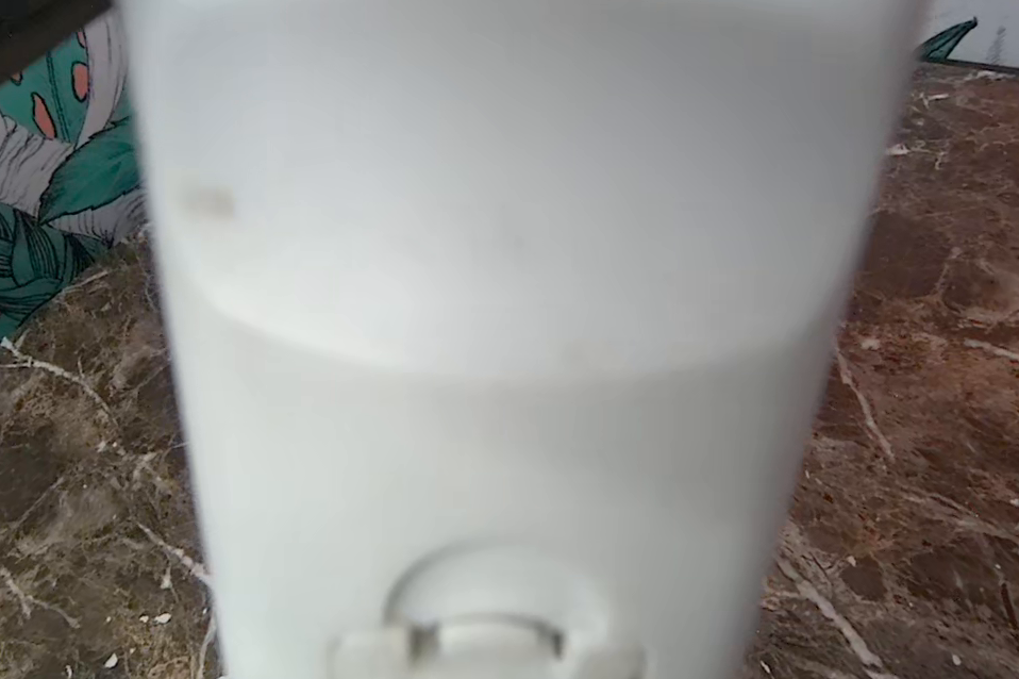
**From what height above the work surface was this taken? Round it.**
33 cm

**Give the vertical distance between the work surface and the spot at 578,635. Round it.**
27 cm

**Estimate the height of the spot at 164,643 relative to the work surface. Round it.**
0 cm

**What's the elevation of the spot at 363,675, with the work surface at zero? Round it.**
27 cm

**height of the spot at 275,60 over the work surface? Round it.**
31 cm

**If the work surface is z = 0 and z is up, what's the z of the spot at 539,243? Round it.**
30 cm

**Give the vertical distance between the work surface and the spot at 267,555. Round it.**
28 cm

